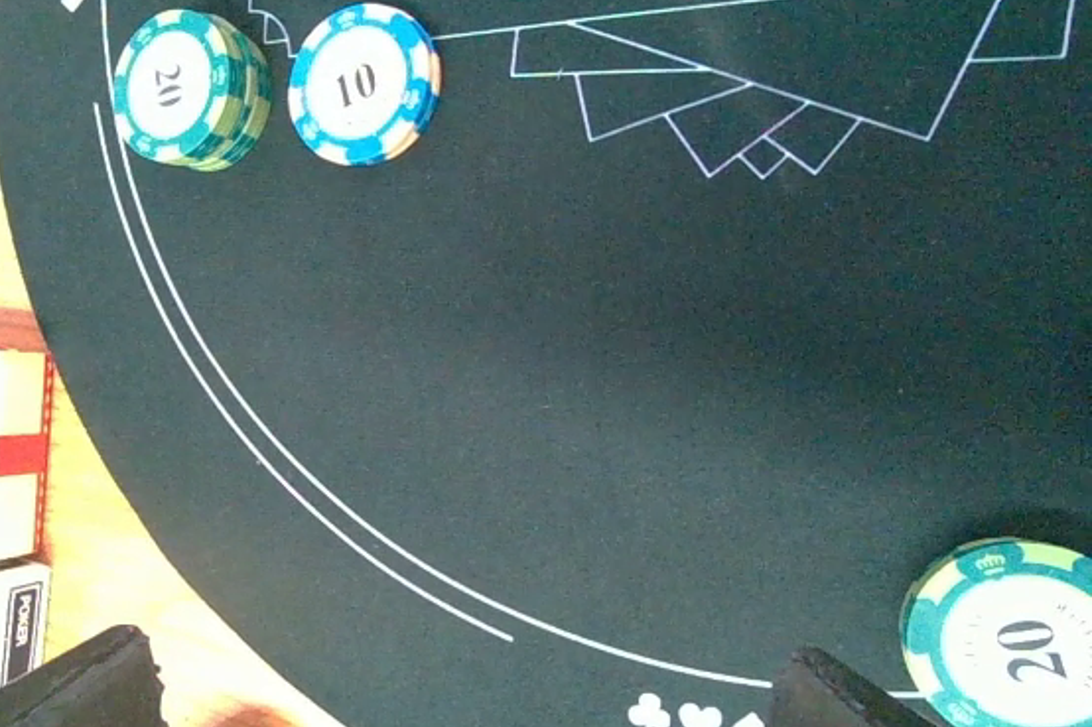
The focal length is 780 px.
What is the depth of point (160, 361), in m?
0.228
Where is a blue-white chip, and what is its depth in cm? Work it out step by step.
Pixel: (363, 81)
Endpoints: (353, 164), (375, 4)
Size in the image = √((375 - 353)² + (164 - 4)²) = 162 px
Physical size ≈ 4.0 cm
Depth = focal length × physical size / size in the image = 780 × 4.0 / 162 = 19.3 cm
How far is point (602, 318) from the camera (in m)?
0.179
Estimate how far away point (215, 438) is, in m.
0.221
